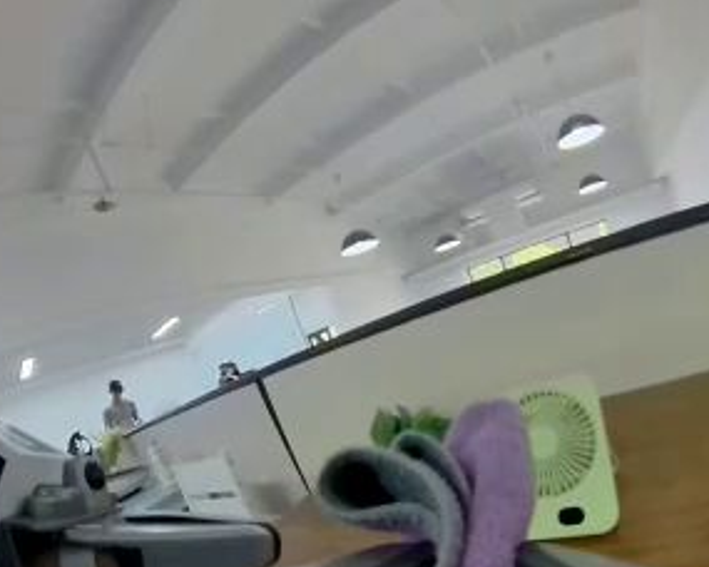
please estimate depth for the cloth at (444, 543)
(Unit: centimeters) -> Close to 8.2 centimeters.
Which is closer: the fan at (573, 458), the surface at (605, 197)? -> The fan at (573, 458) is the nearer one.
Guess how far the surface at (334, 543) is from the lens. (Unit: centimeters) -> Around 48.3 centimeters.
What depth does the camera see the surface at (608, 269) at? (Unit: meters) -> Around 0.531 meters.
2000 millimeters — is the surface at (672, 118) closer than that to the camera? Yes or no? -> no
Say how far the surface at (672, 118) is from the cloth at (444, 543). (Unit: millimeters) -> I'd say 5176 millimeters.
